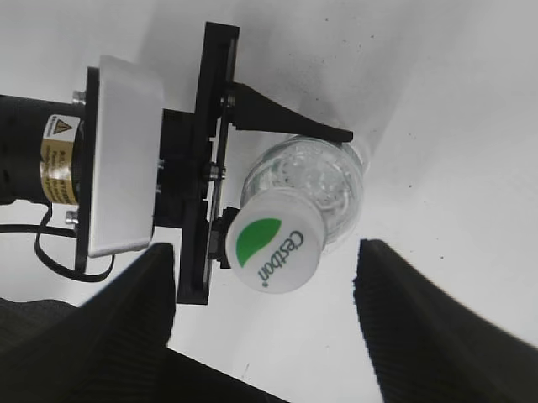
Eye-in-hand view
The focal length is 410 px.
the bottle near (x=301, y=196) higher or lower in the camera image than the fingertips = higher
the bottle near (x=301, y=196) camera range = 14.0 cm
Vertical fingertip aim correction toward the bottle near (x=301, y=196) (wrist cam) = up
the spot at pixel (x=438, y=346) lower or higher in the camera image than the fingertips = lower
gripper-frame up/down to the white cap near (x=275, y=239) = up by 0.4 cm
